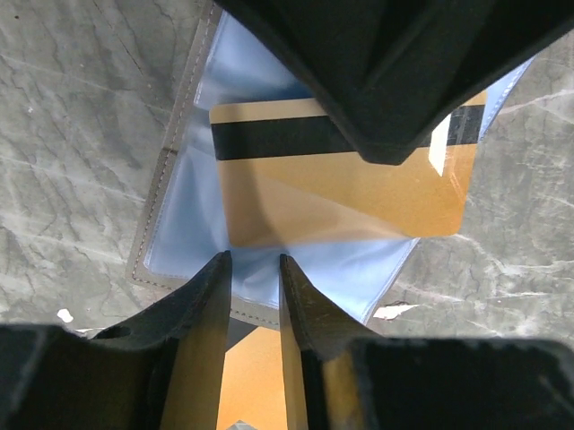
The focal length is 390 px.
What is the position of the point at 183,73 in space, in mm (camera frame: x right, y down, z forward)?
(-34, -47, 127)

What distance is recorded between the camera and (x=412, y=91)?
90mm

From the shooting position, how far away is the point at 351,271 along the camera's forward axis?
0.523 ft

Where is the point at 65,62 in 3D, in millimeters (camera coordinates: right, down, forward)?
(-72, -50, 123)

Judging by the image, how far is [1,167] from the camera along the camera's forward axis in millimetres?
135

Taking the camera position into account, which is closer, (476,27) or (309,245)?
(476,27)

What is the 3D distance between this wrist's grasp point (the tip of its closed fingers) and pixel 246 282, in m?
0.014

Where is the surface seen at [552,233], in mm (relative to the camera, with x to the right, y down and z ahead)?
(109, 8, 162)

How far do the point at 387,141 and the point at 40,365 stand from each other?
0.304 ft

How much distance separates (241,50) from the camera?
0.413 feet

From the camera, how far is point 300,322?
8.2cm

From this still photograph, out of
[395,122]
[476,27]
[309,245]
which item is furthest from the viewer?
[309,245]

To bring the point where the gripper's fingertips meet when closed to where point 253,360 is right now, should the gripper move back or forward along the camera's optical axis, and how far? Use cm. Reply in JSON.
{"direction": "forward", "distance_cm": 2.9}

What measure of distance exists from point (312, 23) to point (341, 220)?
0.081 m

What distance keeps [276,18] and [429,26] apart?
0.098ft

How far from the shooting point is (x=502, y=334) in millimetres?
183

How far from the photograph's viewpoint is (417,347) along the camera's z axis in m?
0.033

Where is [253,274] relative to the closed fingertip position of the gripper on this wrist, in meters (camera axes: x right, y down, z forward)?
(-0.002, 0.006, 0.007)

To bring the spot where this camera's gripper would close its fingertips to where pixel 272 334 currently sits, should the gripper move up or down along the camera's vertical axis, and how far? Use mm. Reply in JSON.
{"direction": "down", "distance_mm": 35}

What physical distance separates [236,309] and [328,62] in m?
0.114

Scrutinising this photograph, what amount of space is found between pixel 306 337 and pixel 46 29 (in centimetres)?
12.4

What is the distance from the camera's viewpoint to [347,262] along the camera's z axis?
0.157 meters

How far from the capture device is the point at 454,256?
0.537 feet

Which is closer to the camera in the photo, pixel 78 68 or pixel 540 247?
pixel 78 68

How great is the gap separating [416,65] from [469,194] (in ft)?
0.279

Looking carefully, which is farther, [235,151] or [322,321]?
[235,151]

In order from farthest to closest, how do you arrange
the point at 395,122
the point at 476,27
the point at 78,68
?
the point at 78,68, the point at 395,122, the point at 476,27
